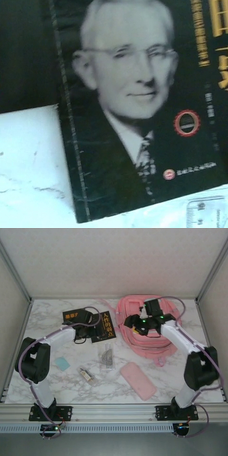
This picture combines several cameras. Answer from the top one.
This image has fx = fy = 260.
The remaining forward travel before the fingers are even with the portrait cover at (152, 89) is 6.9 centimeters.
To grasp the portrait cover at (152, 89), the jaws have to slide right.
